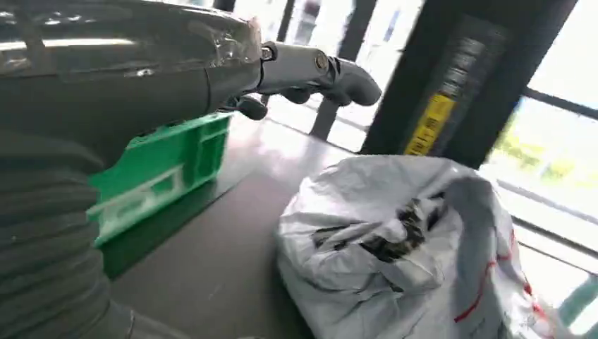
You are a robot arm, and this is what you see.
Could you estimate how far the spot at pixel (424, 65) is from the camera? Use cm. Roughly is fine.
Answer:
33 centimetres.
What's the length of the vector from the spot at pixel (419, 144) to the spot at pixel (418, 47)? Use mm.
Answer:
109 millimetres.
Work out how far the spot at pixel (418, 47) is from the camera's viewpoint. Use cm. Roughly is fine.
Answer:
33 centimetres.
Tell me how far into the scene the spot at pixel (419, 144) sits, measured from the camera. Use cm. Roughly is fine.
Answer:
36 centimetres.
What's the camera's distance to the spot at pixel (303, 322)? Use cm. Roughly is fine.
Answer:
27 centimetres.
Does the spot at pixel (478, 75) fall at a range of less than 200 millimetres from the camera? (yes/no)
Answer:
No.
